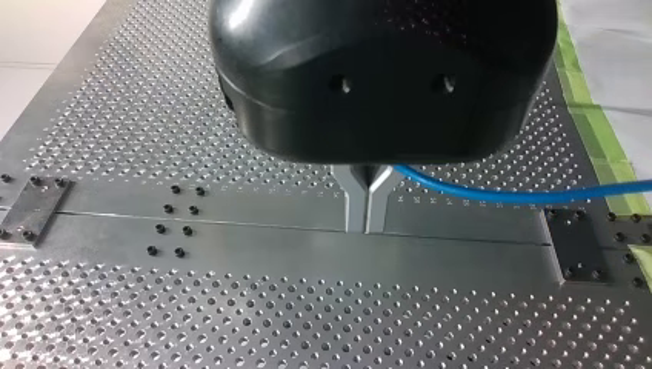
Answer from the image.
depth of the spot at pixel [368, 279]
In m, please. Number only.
0.501
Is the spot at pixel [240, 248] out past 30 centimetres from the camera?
Yes.
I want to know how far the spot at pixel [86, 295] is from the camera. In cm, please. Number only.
48.0
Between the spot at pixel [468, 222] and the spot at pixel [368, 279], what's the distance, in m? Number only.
0.146
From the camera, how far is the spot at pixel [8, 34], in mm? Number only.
1705
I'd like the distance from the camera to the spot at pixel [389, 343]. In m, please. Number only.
0.454
